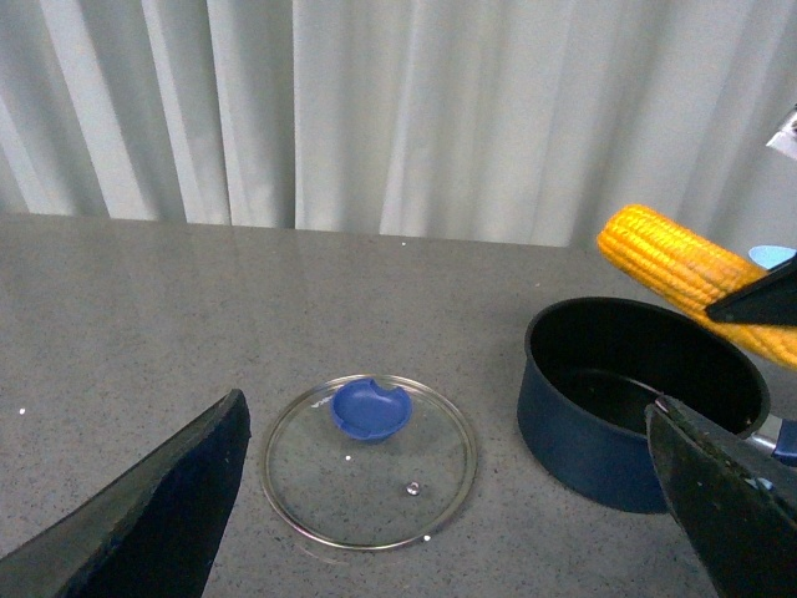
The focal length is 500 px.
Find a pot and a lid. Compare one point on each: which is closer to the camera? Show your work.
Pot: at (635, 399), depth ~ 45.2 cm
Lid: at (370, 460), depth ~ 39.0 cm
Compare the depths: 39.0 < 45.2
Closer: lid
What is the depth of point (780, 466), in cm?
7.6
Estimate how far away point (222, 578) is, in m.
0.308
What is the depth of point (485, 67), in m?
0.626
